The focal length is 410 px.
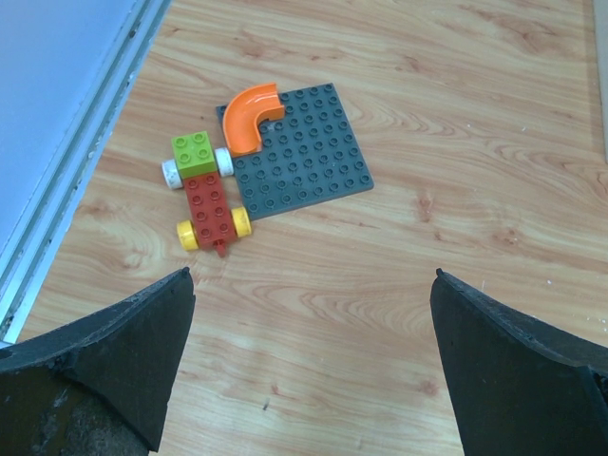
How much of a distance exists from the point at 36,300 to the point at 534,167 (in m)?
0.501

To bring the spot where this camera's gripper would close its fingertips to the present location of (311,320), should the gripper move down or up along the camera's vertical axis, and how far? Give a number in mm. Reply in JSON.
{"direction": "down", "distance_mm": 63}

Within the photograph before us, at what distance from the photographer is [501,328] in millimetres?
93

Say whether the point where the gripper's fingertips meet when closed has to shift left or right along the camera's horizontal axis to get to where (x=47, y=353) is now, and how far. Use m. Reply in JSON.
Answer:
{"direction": "left", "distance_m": 0.050}

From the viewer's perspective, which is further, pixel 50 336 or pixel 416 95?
pixel 416 95

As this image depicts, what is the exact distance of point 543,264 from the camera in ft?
1.297

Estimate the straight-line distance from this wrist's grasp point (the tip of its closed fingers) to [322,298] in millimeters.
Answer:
226

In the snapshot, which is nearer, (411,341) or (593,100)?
(411,341)

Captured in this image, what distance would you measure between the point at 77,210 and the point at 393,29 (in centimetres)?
40.0

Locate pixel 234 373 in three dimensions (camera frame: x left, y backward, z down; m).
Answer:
(0.058, -0.343, 0.122)

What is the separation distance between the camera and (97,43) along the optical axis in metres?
0.470

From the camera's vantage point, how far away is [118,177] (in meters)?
0.398

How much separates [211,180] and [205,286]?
9.5 cm

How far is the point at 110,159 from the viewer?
404 mm

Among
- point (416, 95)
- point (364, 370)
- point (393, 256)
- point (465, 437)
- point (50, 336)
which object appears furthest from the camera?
point (416, 95)

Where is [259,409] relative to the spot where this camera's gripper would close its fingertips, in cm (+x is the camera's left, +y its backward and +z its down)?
(3.9, -18.5, 13.0)

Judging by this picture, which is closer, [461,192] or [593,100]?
[461,192]

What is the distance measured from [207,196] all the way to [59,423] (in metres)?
0.305

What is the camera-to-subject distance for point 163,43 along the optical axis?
458 millimetres

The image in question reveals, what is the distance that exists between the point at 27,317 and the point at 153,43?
0.308m

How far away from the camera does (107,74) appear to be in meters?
0.472

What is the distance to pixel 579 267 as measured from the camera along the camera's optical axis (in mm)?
397

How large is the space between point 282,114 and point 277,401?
0.885 ft

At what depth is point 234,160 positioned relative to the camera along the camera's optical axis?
401 mm

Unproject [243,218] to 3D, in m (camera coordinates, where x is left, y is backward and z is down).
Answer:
(0.053, -0.366, -0.009)

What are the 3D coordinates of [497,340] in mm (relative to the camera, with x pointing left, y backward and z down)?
(-45, -94, 26)

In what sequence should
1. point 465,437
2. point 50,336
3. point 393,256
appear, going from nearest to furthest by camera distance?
point 50,336 < point 465,437 < point 393,256
